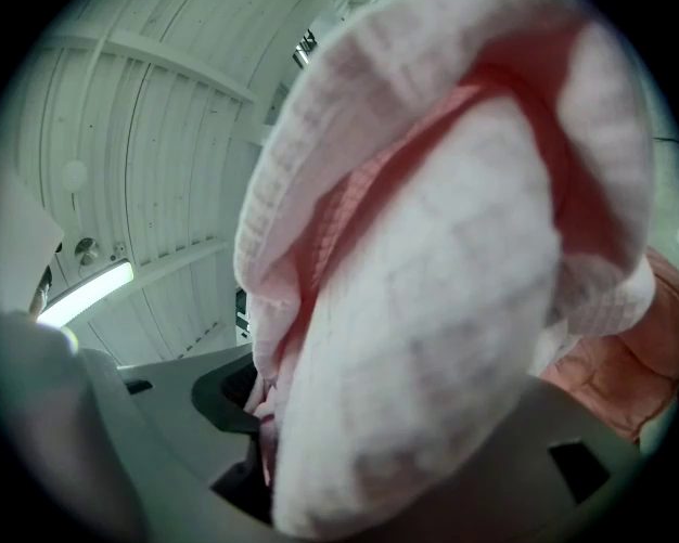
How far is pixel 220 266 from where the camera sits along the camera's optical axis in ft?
7.510

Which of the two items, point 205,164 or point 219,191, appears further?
point 219,191

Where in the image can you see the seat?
[633, 366]

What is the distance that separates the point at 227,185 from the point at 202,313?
214.7cm

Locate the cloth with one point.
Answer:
(436,287)

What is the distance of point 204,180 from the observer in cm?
139.8

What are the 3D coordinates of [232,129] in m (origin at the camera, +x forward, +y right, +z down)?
(1.333, -1.267, -1.692)

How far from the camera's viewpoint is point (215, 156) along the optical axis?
135.3 cm

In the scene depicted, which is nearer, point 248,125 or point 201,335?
point 248,125

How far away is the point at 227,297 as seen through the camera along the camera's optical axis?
104.04 inches

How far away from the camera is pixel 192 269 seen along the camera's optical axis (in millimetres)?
1790

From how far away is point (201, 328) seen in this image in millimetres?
2351

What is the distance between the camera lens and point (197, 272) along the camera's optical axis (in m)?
1.916

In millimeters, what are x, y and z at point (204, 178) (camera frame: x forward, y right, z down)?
(1379, -1550, -1065)

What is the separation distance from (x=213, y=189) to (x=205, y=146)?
53.6 centimetres

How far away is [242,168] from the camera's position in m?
1.696

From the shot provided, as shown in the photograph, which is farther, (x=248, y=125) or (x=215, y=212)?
(x=215, y=212)

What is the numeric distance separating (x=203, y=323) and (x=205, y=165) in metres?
2.589

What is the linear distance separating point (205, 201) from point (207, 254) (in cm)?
69.9
